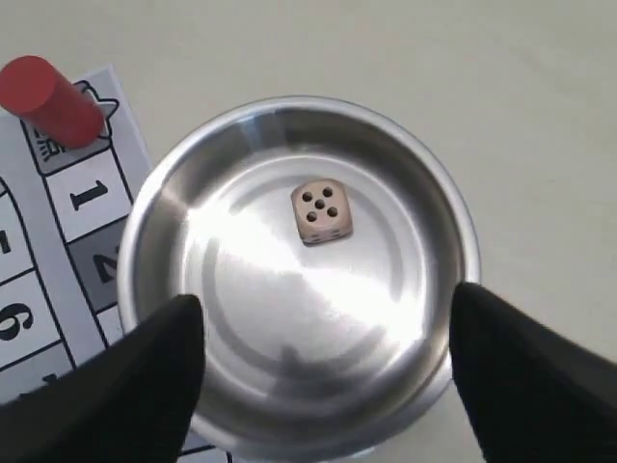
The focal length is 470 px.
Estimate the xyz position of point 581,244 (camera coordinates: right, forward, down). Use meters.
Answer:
(0.156, 0.273, 0.018)

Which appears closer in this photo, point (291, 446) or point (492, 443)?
point (492, 443)

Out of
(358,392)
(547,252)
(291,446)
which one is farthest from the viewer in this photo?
(547,252)

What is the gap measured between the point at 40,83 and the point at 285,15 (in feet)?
0.514

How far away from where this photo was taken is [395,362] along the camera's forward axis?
25.6cm

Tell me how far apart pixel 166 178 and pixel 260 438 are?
0.448ft

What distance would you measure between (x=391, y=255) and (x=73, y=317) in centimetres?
18.9

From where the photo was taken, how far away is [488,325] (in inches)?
3.85

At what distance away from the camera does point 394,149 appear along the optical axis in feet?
0.838

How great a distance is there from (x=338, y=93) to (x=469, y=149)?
0.089 metres

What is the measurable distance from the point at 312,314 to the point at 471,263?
3.61 inches

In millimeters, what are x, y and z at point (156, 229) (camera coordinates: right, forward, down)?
(-81, 257, 9)

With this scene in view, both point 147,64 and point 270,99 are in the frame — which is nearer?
point 270,99

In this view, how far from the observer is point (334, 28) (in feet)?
1.041

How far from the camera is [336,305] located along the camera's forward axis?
270 millimetres

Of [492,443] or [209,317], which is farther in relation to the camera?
[209,317]

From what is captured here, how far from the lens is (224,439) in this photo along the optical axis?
0.214 meters

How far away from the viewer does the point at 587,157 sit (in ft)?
0.937

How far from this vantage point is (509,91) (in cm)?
29.9

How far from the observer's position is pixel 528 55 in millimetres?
305

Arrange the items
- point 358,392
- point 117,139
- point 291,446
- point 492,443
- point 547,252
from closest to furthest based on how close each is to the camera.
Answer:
point 492,443 → point 291,446 → point 358,392 → point 547,252 → point 117,139

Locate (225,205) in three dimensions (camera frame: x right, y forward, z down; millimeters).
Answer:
(-50, 286, -4)

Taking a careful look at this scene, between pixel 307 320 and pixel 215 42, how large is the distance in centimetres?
19.2
